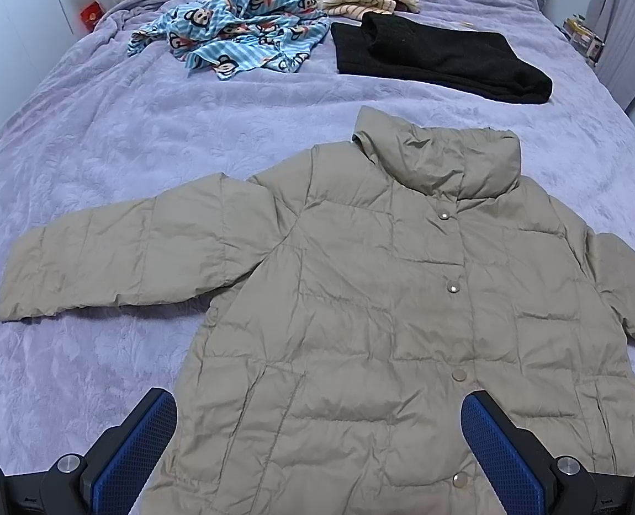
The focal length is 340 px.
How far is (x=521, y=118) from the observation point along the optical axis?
1.786 ft

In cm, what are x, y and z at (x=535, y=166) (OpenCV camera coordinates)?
(36.5, -16.4, 47.7)

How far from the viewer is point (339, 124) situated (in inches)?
20.15

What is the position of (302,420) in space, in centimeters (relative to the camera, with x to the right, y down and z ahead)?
(-1.3, 14.3, 27.6)

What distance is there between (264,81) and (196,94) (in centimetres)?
12.3

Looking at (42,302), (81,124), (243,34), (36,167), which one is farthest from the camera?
(243,34)

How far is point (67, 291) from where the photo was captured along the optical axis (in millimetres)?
337

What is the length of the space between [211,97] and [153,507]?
593mm

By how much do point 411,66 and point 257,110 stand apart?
31.9cm

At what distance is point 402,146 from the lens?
0.406 metres

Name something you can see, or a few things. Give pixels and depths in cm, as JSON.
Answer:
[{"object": "black garment", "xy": [435, 58], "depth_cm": 59.0}, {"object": "bed", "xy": [104, 149], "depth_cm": 49.4}, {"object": "jacket", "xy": [369, 358], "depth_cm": 30.4}]

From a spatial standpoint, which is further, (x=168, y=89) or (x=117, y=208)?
(x=168, y=89)

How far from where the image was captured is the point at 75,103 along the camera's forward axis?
1.793ft

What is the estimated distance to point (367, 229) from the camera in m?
0.392

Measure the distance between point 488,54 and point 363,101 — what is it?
390 mm

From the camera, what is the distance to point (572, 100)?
0.616 metres

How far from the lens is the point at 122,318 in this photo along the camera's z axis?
346mm
